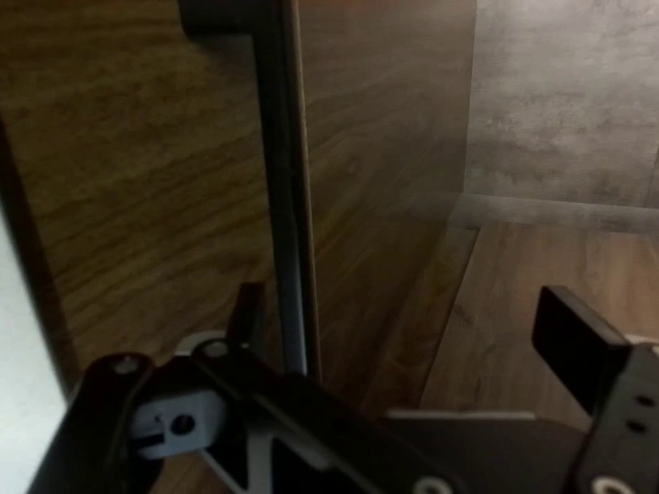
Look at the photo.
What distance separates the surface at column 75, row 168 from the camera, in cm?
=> 12.0 centimeters
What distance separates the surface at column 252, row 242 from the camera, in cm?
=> 20.5 centimeters
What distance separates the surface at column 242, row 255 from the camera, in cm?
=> 19.9 centimeters
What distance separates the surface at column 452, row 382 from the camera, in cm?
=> 46.3 centimeters
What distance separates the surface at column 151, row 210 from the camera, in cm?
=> 14.7 centimeters
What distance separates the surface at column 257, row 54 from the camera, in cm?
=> 14.7 centimeters
